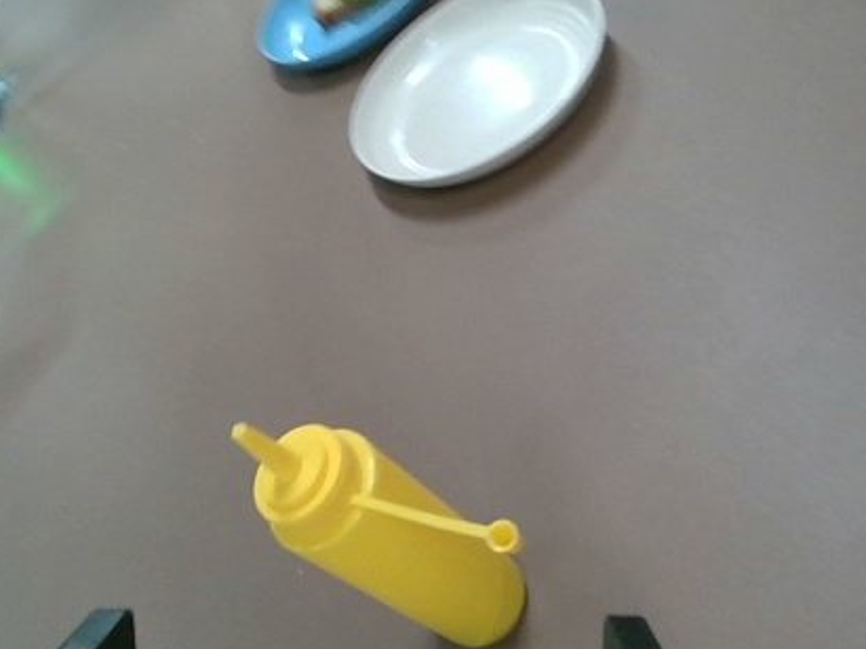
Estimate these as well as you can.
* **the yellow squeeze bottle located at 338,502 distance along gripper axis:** 11.4 centimetres
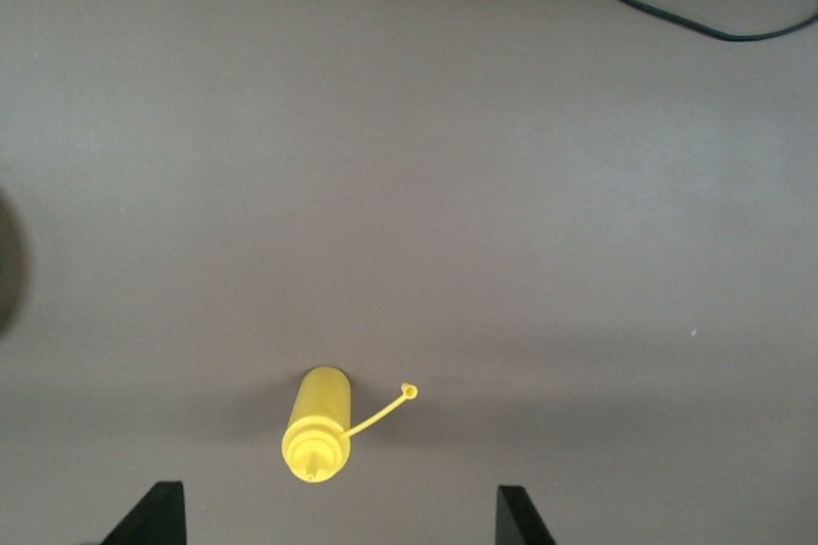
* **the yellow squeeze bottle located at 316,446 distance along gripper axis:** 18.6 centimetres
